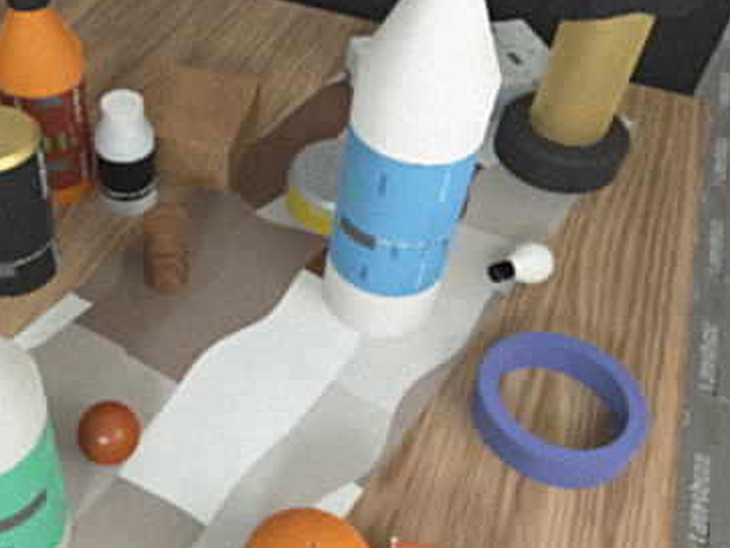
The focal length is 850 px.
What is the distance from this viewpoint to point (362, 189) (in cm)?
50.3

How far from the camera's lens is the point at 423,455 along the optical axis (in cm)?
52.9

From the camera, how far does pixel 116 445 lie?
18.23 inches

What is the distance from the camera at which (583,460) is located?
51.7cm

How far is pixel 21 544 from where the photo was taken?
39.9 centimetres

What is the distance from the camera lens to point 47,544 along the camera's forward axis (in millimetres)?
419

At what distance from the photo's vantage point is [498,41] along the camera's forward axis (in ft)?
2.591

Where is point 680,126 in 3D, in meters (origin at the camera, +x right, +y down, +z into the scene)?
(0.266, -0.129, 0.800)

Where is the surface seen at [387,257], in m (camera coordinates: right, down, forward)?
(0.012, -0.010, 0.530)

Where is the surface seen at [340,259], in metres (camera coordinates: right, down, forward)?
(-0.017, -0.009, 0.554)

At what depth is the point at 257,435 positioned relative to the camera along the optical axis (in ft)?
1.696

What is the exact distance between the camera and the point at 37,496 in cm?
38.6
